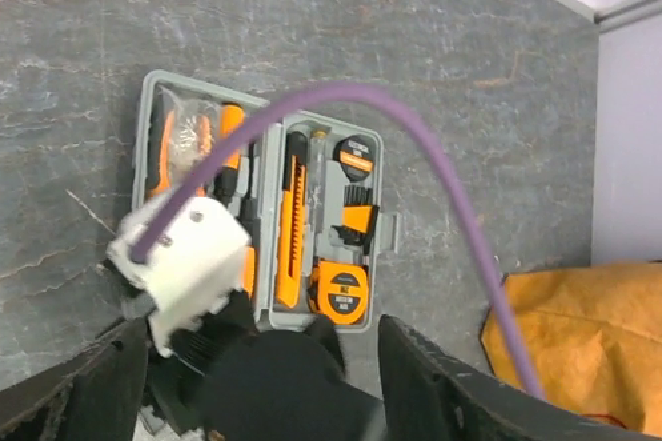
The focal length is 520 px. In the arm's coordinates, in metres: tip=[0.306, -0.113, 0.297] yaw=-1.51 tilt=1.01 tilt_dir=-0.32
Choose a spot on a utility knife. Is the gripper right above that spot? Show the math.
Utility knife: at (295, 228)
Where the gripper would land: (68, 301)
Offset right in the image ~ 0.190 m
Offset up in the image ~ 0.064 m
Image right, in the arm's axes = (cos(yaw), sin(yaw)) = (cos(-1.51), sin(-1.51)) = (0.061, -0.998)
Image up, in the arm's axes = (-sin(yaw), cos(yaw)) = (0.998, 0.061)
Move = offset right * image right + offset up * image up = 0.190 * (0.061, -0.998) + 0.064 * (0.998, 0.061) = (0.075, -0.186) m
Target = tip + move = (0.306, -0.113) + (0.075, -0.186) = (0.381, -0.299) m
Length of the move = sqrt(0.075**2 + (-0.186)**2) = 0.201 m
Lined up (within 0.02 m)? 0.201 >= 0.02, so no
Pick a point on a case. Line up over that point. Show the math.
Case: at (173, 101)
Where the gripper would land: (68, 301)
Offset right in the image ~ 0.073 m
Offset up in the image ~ 0.160 m
Image right, in the arm's axes = (cos(yaw), sin(yaw)) = (cos(-1.51), sin(-1.51)) = (0.061, -0.998)
Image up, in the arm's axes = (-sin(yaw), cos(yaw)) = (0.998, 0.061)
Move = offset right * image right + offset up * image up = 0.073 * (0.061, -0.998) + 0.160 * (0.998, 0.061) = (0.164, -0.063) m
Target = tip + move = (0.306, -0.113) + (0.164, -0.063) = (0.470, -0.176) m
Length of the move = sqrt(0.164**2 + (-0.063)**2) = 0.176 m
Lined up before the move (within 0.02 m)? 0.176 >= 0.02, so no
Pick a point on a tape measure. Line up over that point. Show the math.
Tape measure: at (340, 291)
Where the gripper would land: (68, 301)
Offset right in the image ~ 0.240 m
Offset up in the image ~ 0.006 m
Image right, in the arm's axes = (cos(yaw), sin(yaw)) = (cos(-1.51), sin(-1.51)) = (0.061, -0.998)
Image up, in the arm's axes = (-sin(yaw), cos(yaw)) = (0.998, 0.061)
Move = offset right * image right + offset up * image up = 0.240 * (0.061, -0.998) + 0.006 * (0.998, 0.061) = (0.021, -0.239) m
Target = tip + move = (0.306, -0.113) + (0.021, -0.239) = (0.327, -0.352) m
Length of the move = sqrt(0.021**2 + (-0.239)**2) = 0.240 m
Lined up before the move (within 0.02 m)? 0.240 >= 0.02, so no
